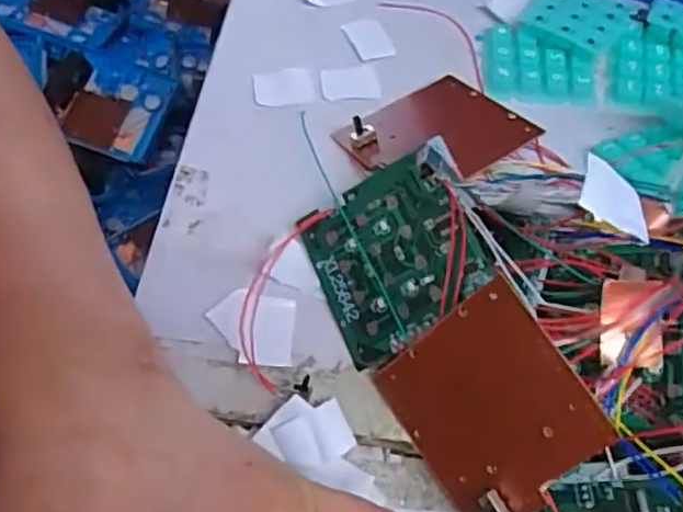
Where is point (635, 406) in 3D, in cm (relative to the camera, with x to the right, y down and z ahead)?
(10.5, 5.4, 23.9)

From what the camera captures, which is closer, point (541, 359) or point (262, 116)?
point (541, 359)

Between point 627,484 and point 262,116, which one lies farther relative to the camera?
point 262,116

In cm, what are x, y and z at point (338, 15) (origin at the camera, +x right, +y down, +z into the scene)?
(-0.1, -13.1, 38.0)

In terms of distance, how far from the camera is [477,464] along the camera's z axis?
25.5 cm

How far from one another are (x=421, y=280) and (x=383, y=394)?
0.158 ft

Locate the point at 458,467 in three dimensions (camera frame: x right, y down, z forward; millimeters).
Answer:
(44, 80, 259)

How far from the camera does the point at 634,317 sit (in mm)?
233

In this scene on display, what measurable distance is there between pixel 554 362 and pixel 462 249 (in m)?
0.063

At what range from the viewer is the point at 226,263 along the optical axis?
1.008 ft

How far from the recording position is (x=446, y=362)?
0.844 ft

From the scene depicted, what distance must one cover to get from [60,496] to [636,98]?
1.027ft

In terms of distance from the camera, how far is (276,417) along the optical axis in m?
0.269

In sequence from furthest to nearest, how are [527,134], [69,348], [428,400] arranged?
[527,134] → [428,400] → [69,348]

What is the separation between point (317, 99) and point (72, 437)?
211mm

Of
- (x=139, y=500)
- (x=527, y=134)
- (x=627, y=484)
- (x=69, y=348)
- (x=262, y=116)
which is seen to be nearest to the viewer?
(x=139, y=500)

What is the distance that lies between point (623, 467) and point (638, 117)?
19.2 cm

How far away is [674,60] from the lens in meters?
0.359

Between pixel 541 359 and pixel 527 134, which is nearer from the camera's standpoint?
pixel 541 359

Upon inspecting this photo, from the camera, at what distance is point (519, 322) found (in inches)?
9.37

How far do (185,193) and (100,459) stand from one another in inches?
6.21

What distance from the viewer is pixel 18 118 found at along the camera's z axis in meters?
0.266

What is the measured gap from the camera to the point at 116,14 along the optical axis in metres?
1.134
